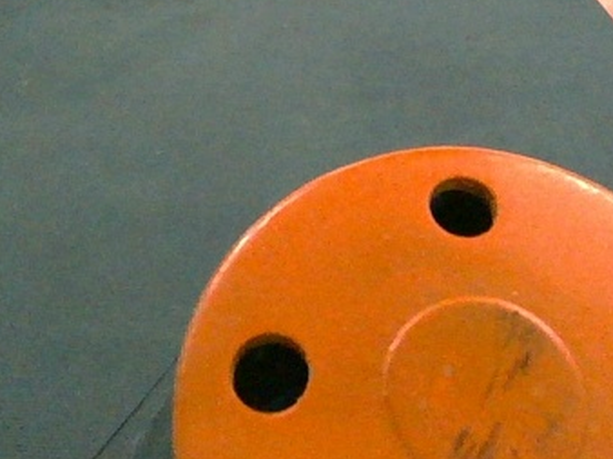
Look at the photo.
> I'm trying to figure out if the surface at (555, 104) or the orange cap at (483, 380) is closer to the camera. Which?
The orange cap at (483, 380)
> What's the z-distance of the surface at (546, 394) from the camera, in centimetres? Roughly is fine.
Roughly 7 centimetres
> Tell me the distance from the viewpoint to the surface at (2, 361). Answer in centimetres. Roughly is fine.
Roughly 40 centimetres
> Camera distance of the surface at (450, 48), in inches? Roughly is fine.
Roughly 30 inches
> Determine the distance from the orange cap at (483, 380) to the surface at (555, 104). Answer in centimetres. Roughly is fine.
Roughly 66 centimetres
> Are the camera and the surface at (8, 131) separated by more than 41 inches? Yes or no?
No
